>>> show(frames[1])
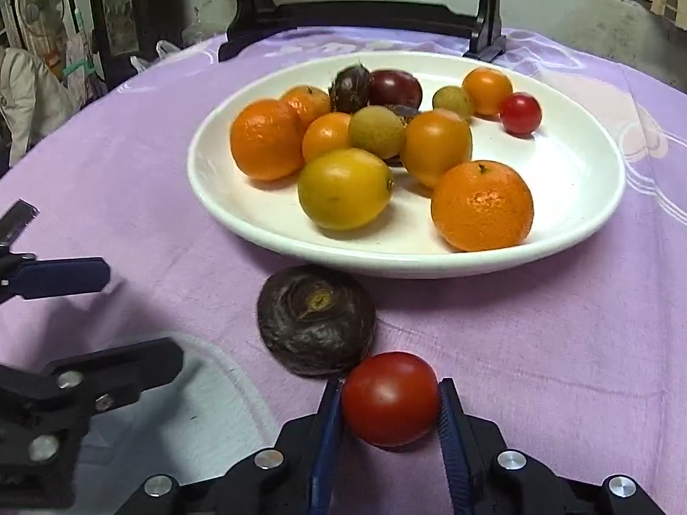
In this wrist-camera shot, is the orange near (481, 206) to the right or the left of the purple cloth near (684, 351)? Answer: left
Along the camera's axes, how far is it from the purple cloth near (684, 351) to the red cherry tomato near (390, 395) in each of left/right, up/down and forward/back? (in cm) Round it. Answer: 13 left, 0 down and 3 back
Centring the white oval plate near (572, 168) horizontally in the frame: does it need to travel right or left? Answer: left
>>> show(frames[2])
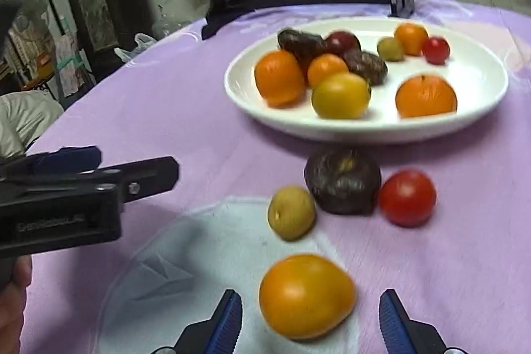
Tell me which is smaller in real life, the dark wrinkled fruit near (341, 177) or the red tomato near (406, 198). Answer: red tomato
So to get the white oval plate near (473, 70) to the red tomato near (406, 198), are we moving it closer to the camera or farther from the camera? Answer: closer
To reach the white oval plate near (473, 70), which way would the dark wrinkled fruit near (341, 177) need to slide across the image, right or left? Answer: right
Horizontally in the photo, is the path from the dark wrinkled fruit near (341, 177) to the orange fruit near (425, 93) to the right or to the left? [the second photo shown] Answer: right
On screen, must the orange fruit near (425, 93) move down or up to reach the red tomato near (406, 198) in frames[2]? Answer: down
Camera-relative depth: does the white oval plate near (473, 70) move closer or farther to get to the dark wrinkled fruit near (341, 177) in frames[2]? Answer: closer
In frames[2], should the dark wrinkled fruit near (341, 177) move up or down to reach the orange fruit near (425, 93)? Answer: up
